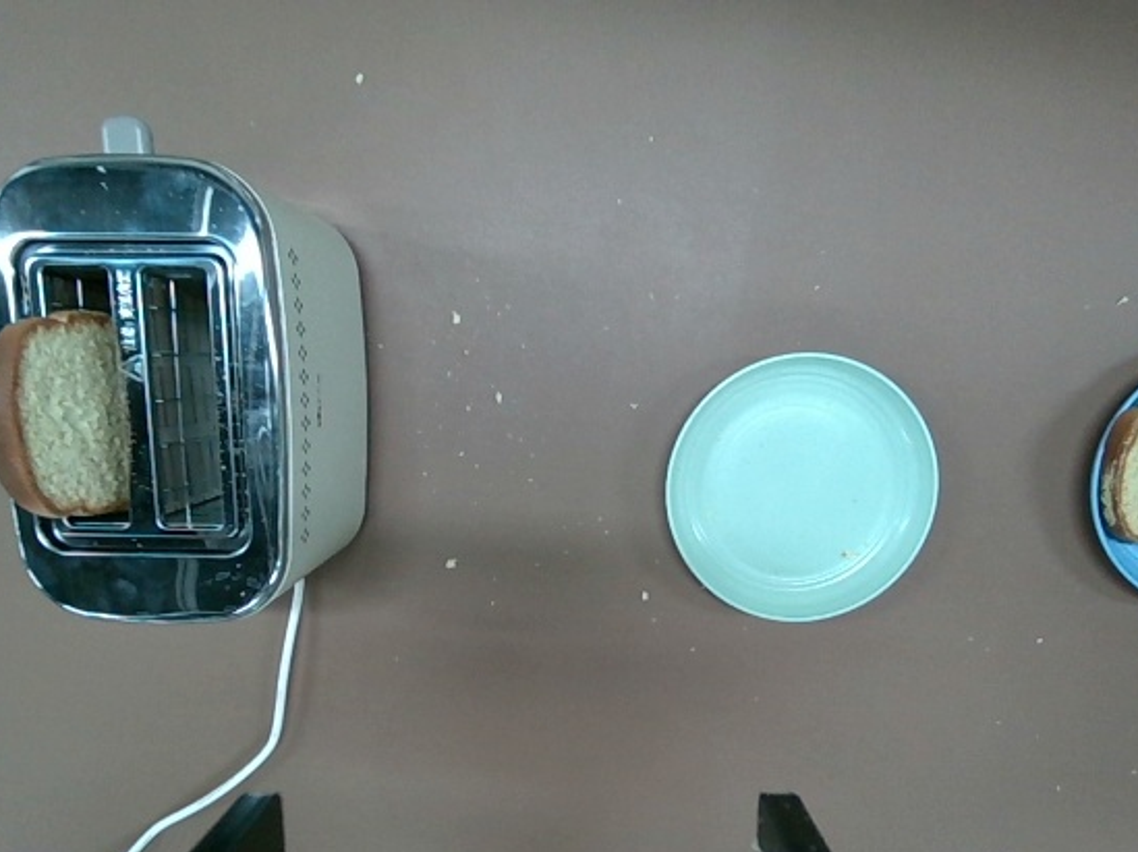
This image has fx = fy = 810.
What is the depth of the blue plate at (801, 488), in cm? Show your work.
Real size ~ 19.9 cm
Opposite edges: (705, 585), (900, 390)
Size in pixels = sqrt((900 - 705)**2 + (585 - 390)**2) = 276 px
Distance from the camera = focal length * real size / size in pixels = 810 * 19.9 / 276 = 58.4 cm
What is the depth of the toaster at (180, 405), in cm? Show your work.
Real size ~ 24.1 cm
Opposite edges: (167, 157), (192, 619)
Size in pixels = sqrt((192 - 167)**2 + (619 - 157)**2) = 463 px
Distance from the camera = focal length * real size / size in pixels = 810 * 24.1 / 463 = 42.2 cm
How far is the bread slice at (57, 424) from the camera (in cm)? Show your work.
Real size ~ 9.9 cm
Opposite edges: (51, 316), (63, 515)
Size in pixels = sqrt((63 - 51)**2 + (515 - 316)**2) = 199 px
Distance from the camera = focal length * real size / size in pixels = 810 * 9.9 / 199 = 40.3 cm
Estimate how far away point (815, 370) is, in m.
0.577
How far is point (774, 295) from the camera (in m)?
0.579
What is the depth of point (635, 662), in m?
0.631
